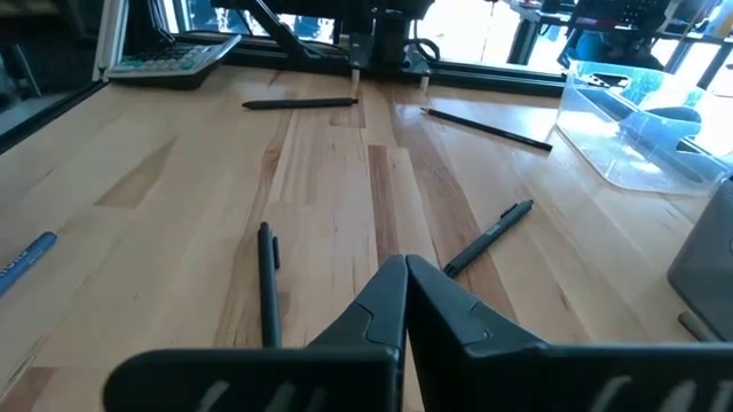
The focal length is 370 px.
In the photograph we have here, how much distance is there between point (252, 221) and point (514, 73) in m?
0.545

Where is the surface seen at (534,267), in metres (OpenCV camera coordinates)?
(0.119, 0.046, 0.275)

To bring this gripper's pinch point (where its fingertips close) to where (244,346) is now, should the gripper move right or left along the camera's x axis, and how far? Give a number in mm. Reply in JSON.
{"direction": "left", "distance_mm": 79}

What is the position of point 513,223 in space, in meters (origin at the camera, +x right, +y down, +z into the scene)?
(0.119, 0.015, 0.315)

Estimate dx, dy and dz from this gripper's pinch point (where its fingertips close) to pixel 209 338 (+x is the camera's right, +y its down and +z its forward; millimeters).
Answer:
(-99, 52, 88)

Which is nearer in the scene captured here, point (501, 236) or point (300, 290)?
point (300, 290)

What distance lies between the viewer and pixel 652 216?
0.352 meters

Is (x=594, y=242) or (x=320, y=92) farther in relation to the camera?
(x=320, y=92)

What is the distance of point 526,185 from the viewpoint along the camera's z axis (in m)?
0.370

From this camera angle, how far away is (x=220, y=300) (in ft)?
0.714

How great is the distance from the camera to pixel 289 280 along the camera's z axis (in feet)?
0.774

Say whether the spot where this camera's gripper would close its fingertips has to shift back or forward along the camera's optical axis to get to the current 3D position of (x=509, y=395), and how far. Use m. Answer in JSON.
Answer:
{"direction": "back", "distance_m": 0.067}

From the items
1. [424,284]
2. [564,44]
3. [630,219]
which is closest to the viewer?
[424,284]

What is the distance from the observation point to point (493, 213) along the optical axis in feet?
1.065

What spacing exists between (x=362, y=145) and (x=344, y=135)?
0.094 feet

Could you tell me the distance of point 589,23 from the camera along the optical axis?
6.616 feet

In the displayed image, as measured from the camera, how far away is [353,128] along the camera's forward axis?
42.5 centimetres

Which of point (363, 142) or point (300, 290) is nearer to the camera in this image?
point (300, 290)

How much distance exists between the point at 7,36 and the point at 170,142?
410mm

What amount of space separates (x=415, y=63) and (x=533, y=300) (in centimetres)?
44.0

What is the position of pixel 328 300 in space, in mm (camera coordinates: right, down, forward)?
(-28, 58, 227)

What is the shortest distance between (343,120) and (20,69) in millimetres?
2710

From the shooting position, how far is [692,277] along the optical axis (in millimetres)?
260

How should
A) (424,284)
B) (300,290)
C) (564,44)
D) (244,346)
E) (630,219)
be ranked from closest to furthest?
(424,284)
(244,346)
(300,290)
(630,219)
(564,44)

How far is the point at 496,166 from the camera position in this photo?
1.292 feet

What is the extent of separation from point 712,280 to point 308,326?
0.266 metres

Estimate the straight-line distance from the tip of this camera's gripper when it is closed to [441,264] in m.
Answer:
0.162
